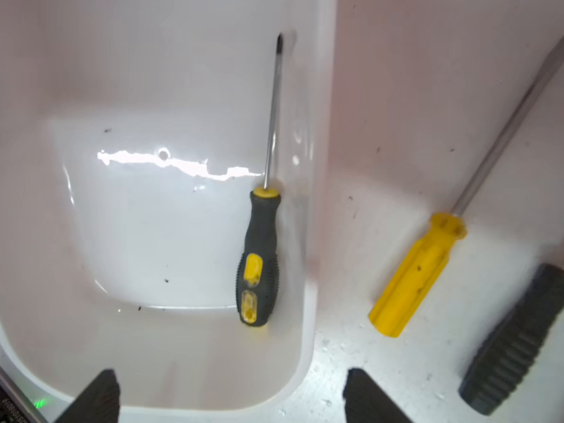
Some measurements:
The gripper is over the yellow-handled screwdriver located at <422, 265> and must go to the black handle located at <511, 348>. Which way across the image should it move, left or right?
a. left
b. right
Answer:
b. right
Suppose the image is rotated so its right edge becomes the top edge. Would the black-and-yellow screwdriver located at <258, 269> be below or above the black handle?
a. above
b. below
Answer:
b. below
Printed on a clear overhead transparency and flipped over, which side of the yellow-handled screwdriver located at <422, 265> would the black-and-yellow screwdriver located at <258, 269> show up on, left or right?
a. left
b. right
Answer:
b. right
